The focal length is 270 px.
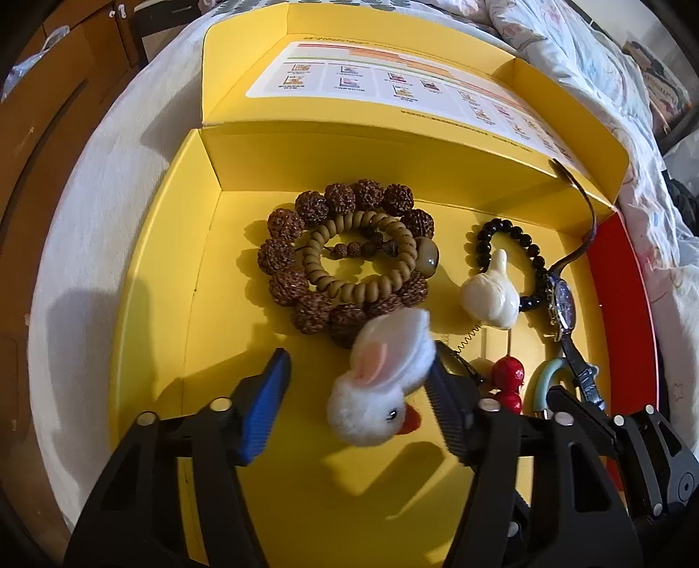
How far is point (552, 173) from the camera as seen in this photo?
136 mm

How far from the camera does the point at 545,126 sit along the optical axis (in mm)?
192

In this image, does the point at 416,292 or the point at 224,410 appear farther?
the point at 416,292

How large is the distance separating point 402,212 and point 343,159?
0.04 metres

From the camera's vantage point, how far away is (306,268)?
0.13 meters

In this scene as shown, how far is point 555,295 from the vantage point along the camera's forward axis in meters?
0.14

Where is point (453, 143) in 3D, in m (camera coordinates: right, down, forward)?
(0.056, -0.077, 0.126)

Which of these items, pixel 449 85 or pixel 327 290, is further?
pixel 449 85

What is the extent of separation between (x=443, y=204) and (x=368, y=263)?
2.85 inches

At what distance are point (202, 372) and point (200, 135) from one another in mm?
125

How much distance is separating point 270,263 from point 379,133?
87 millimetres

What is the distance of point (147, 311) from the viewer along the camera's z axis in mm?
88

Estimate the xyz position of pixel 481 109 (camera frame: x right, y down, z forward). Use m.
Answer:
(0.102, -0.137, 0.160)

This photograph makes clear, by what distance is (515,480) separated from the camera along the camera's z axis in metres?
0.04

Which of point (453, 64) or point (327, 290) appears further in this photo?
point (453, 64)

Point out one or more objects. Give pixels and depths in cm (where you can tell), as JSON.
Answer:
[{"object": "black bead bracelet", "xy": [502, 228]}, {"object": "yellow box", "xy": [166, 306], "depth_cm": 10.2}, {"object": "white charm", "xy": [491, 297], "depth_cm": 11.4}, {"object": "brown bead bracelet", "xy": [279, 255]}, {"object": "white plush bunny clip", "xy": [379, 388], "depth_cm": 8.5}]

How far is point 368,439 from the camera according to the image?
3.44 inches

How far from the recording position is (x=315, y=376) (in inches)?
4.86
